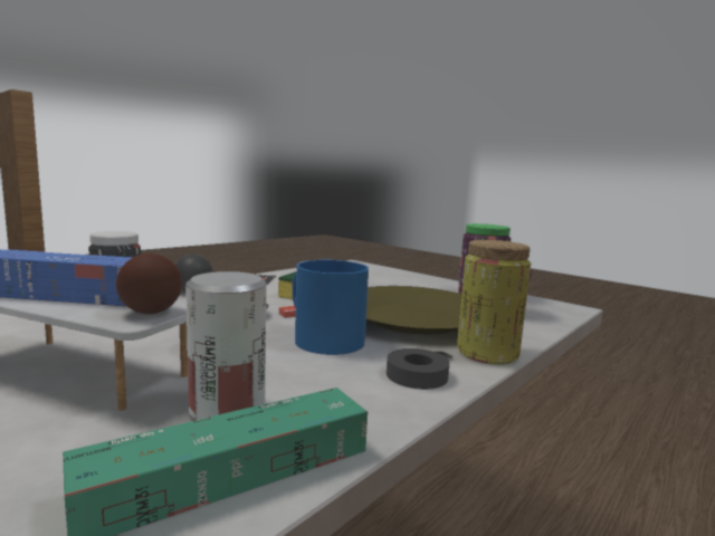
[request] between the plate at pixel (413, 308) and the mug at pixel (330, 306) which is further from camera
Tell me briefly.
[reply] The plate, it's more distant.
[request] depth of the ball at pixel (149, 284)
Give it in centimetres. Tell me briefly.
[reply] The ball at pixel (149, 284) sits about 40.4 centimetres away.
[request] Quick one: depth of the jar at pixel (494, 300) in centimetres? Tell me briefly.
[reply] It's roughly 53.4 centimetres from the lens.
